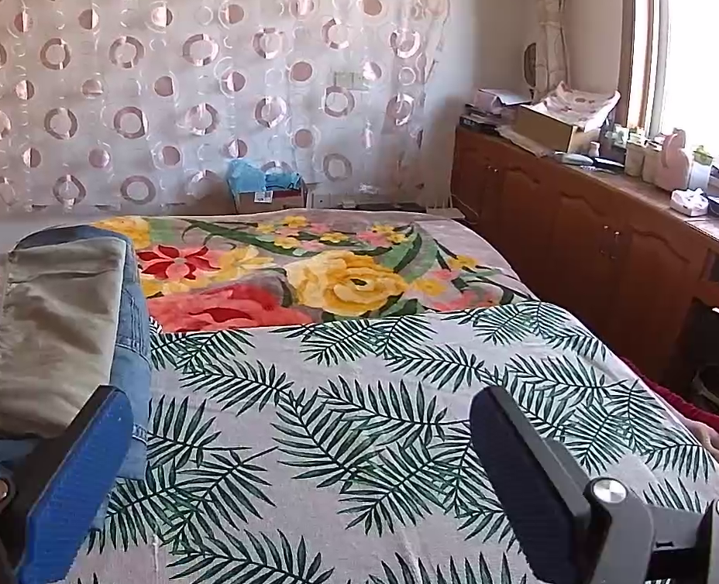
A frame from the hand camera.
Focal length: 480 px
Which is closer: the point at (x=103, y=252), the point at (x=362, y=307)?
=> point at (x=103, y=252)
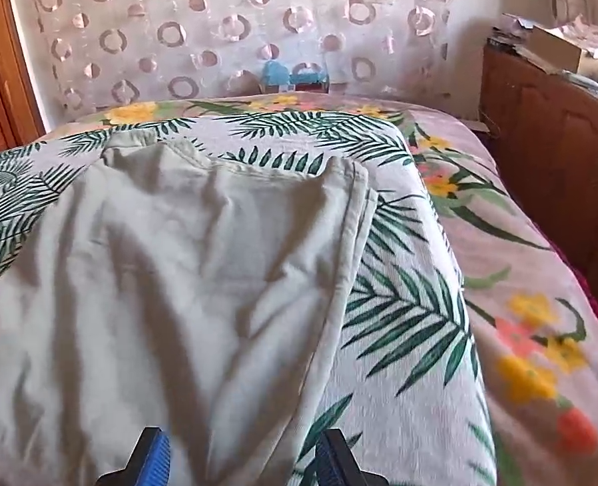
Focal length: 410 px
Which is closer: the point at (x=367, y=272), the point at (x=1, y=453)?
=> point at (x=1, y=453)
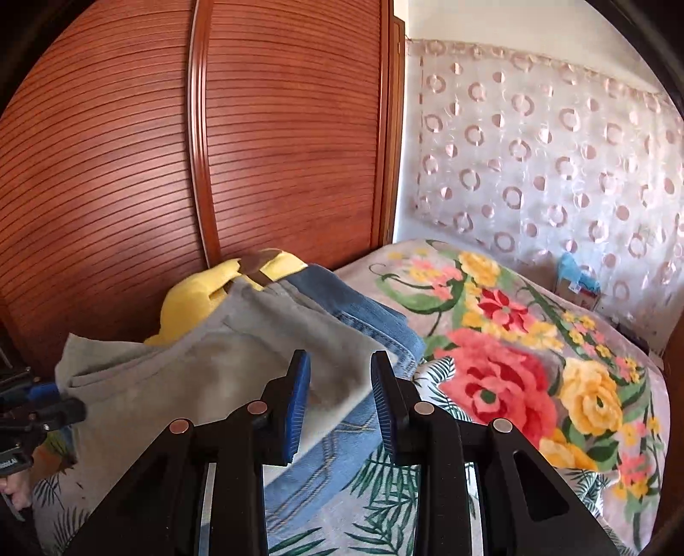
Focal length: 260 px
Which is closer: the point at (x=512, y=152), the point at (x=441, y=124)?
=> point at (x=512, y=152)
